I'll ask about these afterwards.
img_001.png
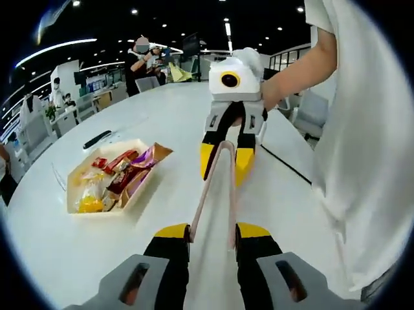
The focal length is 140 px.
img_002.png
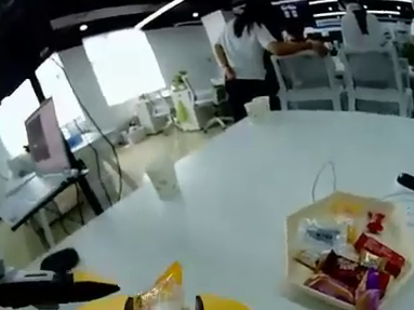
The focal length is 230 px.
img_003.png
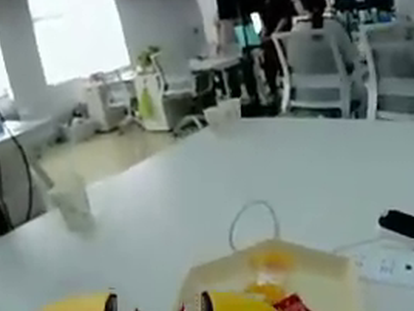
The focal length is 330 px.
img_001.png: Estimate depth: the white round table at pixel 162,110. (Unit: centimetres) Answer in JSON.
{"answer_cm": 55.7}
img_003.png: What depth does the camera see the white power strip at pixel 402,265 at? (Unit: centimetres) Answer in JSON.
{"answer_cm": 34.2}
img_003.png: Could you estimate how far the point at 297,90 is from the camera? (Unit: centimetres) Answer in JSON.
{"answer_cm": 204.6}
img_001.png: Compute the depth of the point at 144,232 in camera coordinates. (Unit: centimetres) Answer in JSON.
{"answer_cm": 14.6}
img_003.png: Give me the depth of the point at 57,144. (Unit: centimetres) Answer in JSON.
{"answer_cm": 447.4}
